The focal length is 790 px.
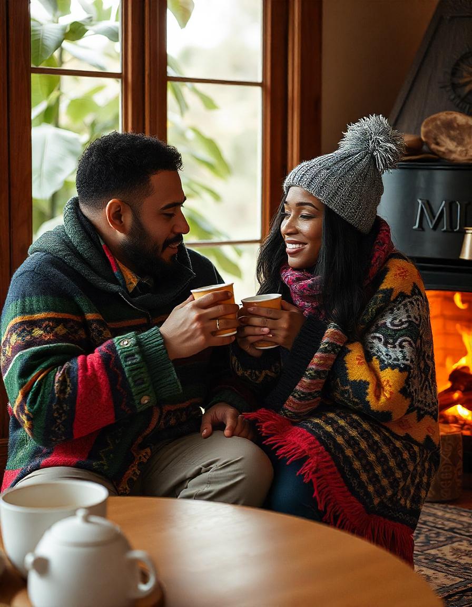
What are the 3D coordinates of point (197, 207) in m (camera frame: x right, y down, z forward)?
(-0.16, -0.39, 3.16)

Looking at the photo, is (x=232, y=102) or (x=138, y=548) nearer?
(x=138, y=548)

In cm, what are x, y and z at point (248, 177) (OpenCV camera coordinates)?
(5, -53, 333)

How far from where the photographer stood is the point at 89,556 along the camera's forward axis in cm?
83

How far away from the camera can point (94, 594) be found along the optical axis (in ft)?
2.79

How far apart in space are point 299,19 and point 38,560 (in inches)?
113

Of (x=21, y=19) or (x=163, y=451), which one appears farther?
(x=21, y=19)

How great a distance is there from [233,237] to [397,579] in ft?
7.87

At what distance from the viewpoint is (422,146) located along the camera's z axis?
10.3ft

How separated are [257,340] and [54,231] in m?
0.57

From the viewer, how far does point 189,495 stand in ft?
5.77

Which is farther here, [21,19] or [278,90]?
[278,90]

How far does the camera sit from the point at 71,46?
279cm

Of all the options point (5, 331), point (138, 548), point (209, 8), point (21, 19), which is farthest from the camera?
point (209, 8)

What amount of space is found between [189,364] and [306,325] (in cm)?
31

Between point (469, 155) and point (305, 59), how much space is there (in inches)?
32.2

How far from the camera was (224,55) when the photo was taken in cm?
320

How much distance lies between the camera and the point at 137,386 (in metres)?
1.63

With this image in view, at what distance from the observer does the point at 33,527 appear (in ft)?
3.13

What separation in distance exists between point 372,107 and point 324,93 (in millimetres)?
282

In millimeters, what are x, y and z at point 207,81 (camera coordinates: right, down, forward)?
(-114, -881, 3143)

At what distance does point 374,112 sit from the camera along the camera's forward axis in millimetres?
3623

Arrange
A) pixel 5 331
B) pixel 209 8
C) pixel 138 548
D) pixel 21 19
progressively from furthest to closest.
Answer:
pixel 209 8
pixel 21 19
pixel 5 331
pixel 138 548
